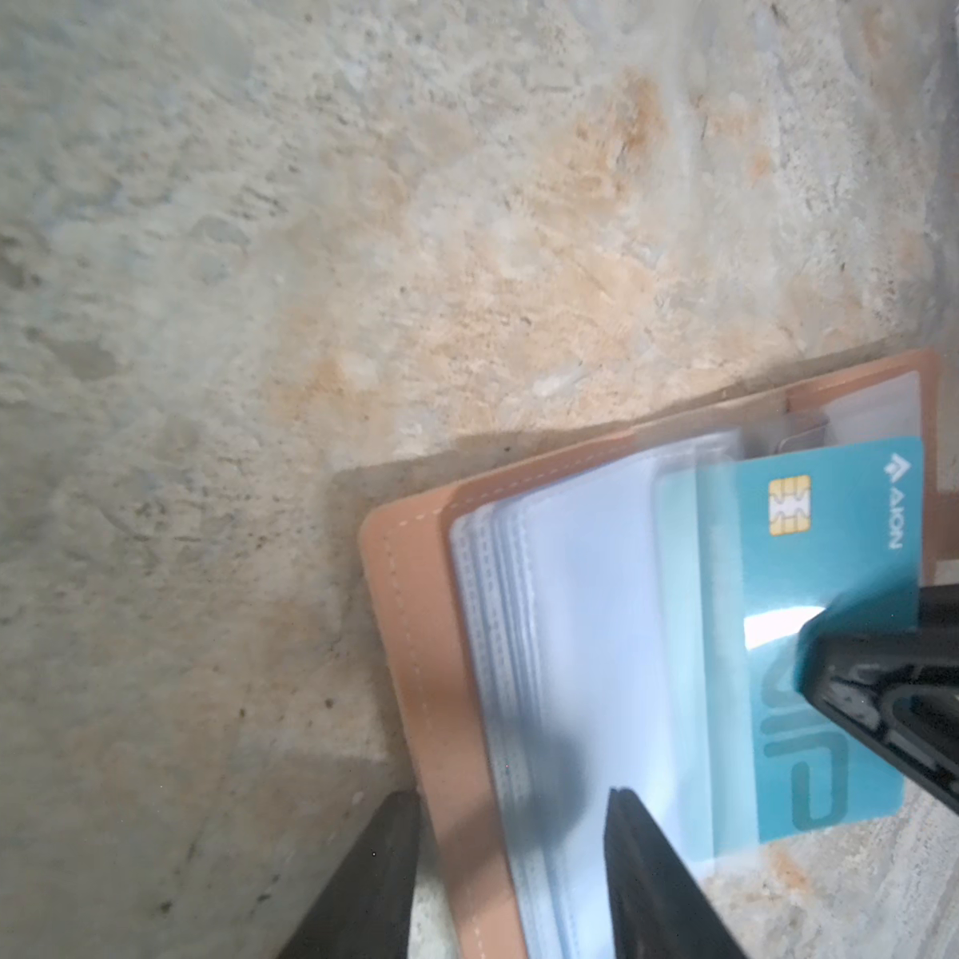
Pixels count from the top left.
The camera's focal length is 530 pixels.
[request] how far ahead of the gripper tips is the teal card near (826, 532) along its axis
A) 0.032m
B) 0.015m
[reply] A) 0.032m
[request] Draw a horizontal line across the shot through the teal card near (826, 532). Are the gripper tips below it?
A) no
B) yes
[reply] B) yes
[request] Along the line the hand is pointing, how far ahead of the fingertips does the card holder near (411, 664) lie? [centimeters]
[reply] 0.7cm
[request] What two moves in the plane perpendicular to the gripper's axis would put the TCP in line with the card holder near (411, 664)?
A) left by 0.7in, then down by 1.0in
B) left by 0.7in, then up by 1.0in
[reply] B) left by 0.7in, then up by 1.0in
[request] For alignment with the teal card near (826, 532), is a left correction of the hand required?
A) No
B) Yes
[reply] A) No
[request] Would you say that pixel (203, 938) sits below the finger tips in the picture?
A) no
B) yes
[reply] B) yes
